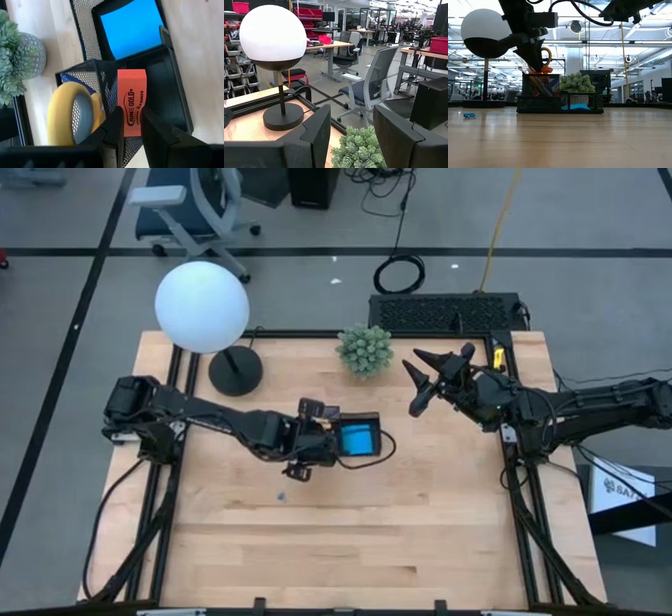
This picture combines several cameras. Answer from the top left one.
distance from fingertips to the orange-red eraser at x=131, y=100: 0.011 m
